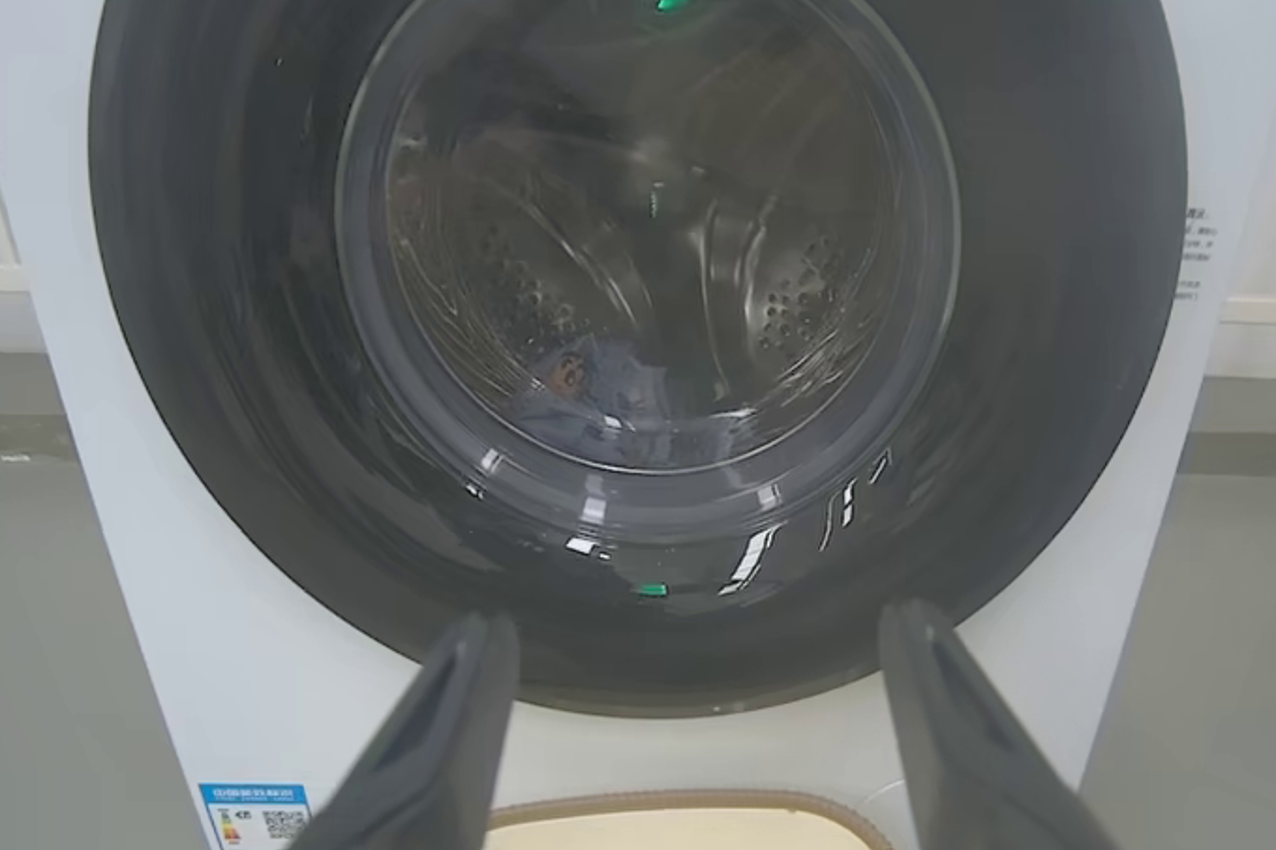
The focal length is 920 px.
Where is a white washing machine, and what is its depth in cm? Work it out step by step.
Pixel: (612, 154)
Opposite edges: (51, 353), (1205, 353)
Size in pixels = 1205 - 51 = 1154 px
True size ≈ 57.0 cm
Distance = focal length * true size / size in pixels = 920 * 57.0 / 1154 = 45.4 cm
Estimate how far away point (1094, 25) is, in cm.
36.2
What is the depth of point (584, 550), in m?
0.490
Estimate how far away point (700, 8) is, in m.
0.406
